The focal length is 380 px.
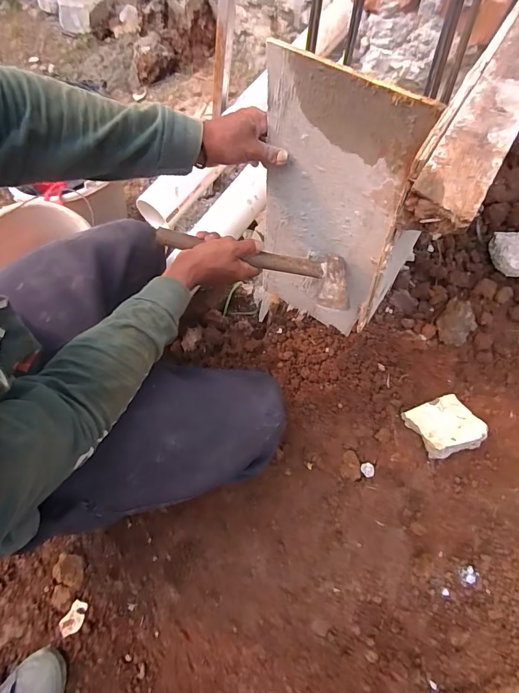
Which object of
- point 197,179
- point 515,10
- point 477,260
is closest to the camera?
point 515,10

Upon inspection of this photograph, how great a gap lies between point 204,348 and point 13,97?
522mm

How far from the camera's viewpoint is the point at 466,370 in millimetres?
634

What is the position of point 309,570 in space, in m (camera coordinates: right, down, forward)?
(0.076, 0.344, 0.584)

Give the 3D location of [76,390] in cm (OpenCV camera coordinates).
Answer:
(-19.0, 4.6, 39.5)

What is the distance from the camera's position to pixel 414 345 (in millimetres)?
641

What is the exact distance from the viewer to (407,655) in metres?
0.525

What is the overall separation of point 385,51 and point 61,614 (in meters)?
0.953

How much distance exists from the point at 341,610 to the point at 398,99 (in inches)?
25.43

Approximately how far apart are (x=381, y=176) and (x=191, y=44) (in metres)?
1.458

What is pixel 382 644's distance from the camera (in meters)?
0.536

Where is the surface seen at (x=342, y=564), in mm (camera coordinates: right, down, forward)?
(126, 330, 579)

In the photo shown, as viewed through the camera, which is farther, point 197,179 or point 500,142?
point 197,179

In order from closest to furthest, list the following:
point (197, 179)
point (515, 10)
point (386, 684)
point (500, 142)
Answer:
point (500, 142)
point (515, 10)
point (386, 684)
point (197, 179)

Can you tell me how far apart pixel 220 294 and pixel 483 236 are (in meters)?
0.537

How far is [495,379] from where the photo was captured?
62.9 centimetres

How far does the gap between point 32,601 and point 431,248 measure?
0.903 meters

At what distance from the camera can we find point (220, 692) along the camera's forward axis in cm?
53.6

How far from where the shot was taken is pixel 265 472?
0.660 m

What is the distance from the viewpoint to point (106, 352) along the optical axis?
432mm

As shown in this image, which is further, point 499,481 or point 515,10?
point 499,481

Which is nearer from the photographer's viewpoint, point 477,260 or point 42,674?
point 42,674

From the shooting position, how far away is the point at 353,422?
0.654 m
